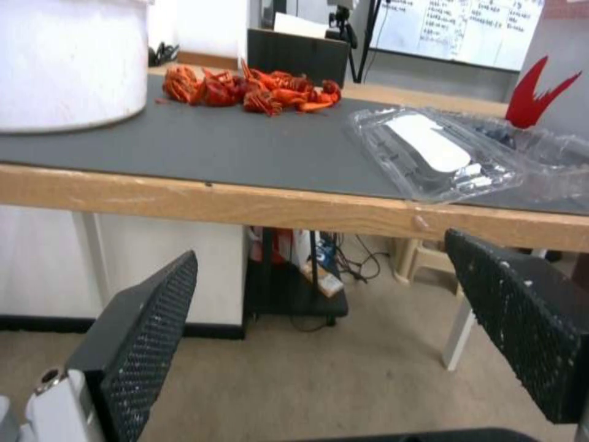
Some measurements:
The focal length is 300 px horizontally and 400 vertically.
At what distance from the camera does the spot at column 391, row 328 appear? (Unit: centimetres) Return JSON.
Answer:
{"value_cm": 133.8}
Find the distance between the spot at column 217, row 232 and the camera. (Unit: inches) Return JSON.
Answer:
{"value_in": 40.2}
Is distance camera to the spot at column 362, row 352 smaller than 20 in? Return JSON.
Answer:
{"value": false}
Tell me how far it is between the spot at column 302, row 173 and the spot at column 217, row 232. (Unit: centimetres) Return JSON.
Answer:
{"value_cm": 80.3}
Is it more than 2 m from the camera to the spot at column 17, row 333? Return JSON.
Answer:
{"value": false}
